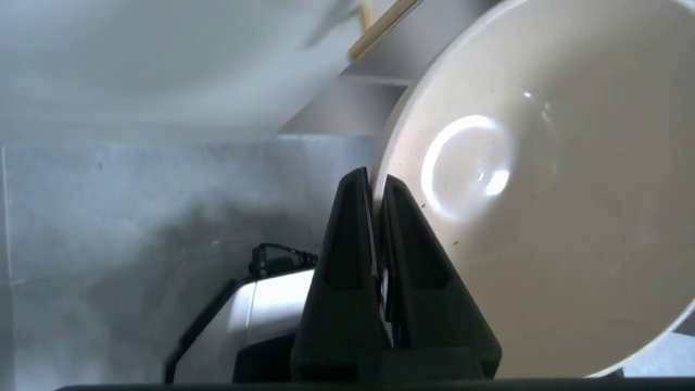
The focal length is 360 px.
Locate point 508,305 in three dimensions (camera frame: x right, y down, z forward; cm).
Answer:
(8.4, 5.5, 18.2)

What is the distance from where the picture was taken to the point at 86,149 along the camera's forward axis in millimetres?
662

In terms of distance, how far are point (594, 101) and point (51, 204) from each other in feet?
2.64

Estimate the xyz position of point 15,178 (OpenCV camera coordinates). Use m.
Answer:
(-0.580, -0.036, 0.611)

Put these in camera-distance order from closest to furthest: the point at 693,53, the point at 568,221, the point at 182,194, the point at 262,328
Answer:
the point at 693,53
the point at 568,221
the point at 262,328
the point at 182,194

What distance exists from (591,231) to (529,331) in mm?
64

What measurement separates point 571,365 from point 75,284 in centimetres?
78.1

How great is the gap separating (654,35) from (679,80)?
0.95 inches

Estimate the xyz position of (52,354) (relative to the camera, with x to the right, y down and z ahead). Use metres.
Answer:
(-0.529, 0.280, 0.628)

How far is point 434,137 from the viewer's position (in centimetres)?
17.5

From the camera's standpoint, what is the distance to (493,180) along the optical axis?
19.4cm

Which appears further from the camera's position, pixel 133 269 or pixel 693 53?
pixel 133 269

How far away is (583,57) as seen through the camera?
0.531ft

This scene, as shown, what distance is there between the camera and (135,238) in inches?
27.35

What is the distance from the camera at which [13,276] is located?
0.60m

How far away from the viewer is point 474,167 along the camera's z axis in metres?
0.19

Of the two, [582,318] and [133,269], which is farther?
[133,269]

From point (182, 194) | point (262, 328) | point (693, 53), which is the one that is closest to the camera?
point (693, 53)

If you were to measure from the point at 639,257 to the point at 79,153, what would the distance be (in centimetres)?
81.6

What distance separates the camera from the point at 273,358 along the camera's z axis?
1.912 feet

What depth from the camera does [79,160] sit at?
0.66 metres

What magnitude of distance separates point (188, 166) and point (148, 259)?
0.668ft
